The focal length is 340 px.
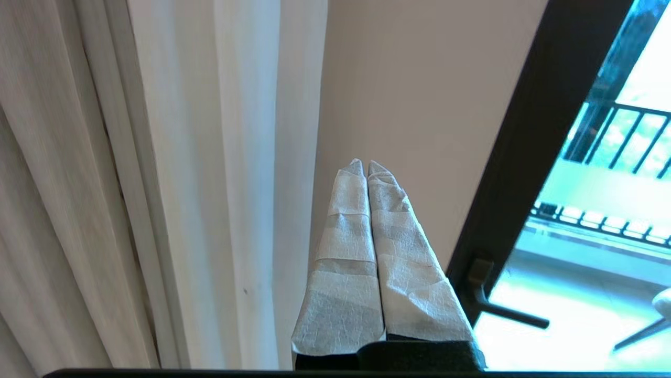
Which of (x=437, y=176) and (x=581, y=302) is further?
(x=581, y=302)

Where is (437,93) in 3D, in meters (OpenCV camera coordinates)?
(0.120, -0.126, 0.398)

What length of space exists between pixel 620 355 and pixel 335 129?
2.123 meters

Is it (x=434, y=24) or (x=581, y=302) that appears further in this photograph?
(x=581, y=302)

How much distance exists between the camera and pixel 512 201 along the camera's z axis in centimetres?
52.4

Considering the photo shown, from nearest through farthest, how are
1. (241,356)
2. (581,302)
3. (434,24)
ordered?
1. (434,24)
2. (241,356)
3. (581,302)

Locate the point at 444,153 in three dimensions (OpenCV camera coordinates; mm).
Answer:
(138, -60, 429)

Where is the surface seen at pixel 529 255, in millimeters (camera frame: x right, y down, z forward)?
(1264, 355, 2201)

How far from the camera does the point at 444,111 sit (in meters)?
0.406

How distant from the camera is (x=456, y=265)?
594mm

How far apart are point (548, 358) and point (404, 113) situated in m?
1.819

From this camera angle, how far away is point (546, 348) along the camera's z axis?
172.0cm

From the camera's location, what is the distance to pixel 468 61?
14.81 inches

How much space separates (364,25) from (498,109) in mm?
182

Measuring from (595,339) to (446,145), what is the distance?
2.001 meters

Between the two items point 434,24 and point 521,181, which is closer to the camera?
point 434,24

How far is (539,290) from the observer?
6.564 feet

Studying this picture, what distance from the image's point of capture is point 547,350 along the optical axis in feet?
5.610

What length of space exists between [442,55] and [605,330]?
7.083 feet

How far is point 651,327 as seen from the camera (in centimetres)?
183.1

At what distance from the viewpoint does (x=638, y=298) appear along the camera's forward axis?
1.996m

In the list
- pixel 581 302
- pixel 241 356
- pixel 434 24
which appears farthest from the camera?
pixel 581 302

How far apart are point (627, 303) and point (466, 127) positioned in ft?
7.541
